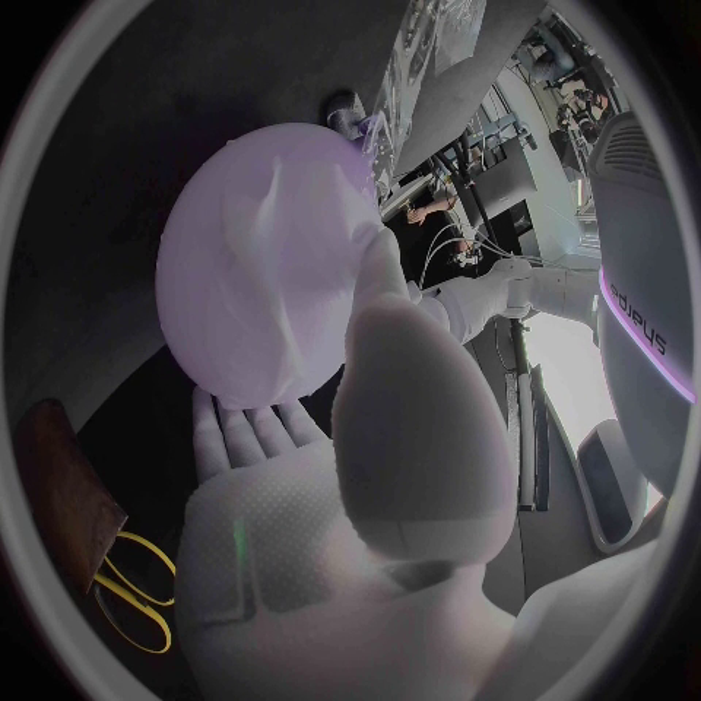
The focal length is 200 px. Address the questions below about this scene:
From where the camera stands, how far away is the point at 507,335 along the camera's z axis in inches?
71.49

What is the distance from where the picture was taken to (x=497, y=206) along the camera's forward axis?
33.77 inches

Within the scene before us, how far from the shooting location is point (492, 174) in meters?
0.817
